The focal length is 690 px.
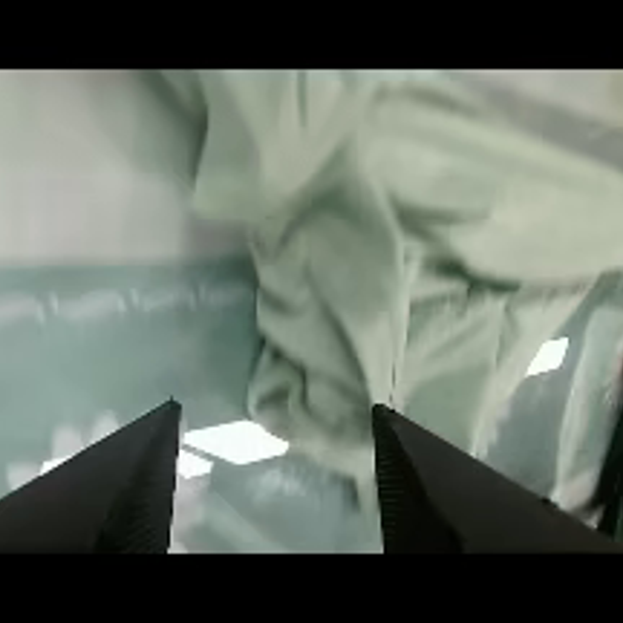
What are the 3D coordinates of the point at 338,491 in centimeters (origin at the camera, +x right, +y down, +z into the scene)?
(1.7, 11.0, 42.2)

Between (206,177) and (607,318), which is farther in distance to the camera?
(607,318)

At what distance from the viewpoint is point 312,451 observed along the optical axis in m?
0.387

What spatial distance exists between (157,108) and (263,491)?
20.9cm

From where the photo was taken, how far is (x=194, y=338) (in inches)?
12.20

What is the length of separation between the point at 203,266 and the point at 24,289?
79mm

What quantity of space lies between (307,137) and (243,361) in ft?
0.363

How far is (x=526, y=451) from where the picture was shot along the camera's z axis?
1.982 ft

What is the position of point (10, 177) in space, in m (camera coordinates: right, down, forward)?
(-0.102, -0.046, 0.233)

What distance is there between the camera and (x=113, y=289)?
0.896 feet

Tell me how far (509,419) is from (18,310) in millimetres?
422

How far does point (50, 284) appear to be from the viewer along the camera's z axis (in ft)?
0.832

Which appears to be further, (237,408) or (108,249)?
(237,408)

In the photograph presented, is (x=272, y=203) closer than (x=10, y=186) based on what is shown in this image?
No

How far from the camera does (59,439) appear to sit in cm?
27.5

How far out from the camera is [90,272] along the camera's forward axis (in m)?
0.264

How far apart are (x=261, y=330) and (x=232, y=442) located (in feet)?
0.195

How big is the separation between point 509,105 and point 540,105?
39mm

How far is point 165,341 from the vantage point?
0.299 metres

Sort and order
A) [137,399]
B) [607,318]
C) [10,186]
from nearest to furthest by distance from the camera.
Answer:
[10,186] < [137,399] < [607,318]

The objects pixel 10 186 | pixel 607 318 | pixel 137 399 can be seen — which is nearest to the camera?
pixel 10 186

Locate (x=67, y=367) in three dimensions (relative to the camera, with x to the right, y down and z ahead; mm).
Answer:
(-95, 22, 268)

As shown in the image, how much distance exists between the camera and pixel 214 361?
0.322m
